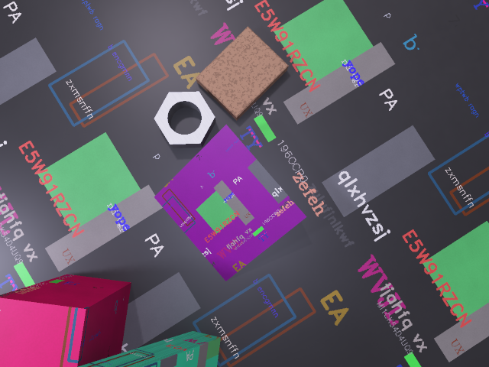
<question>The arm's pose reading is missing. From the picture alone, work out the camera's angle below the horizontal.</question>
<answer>86°</answer>
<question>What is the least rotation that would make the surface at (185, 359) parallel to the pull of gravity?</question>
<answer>23°</answer>
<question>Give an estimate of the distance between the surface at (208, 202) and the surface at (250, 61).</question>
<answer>11cm</answer>
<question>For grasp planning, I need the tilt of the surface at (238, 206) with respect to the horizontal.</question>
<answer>30°</answer>
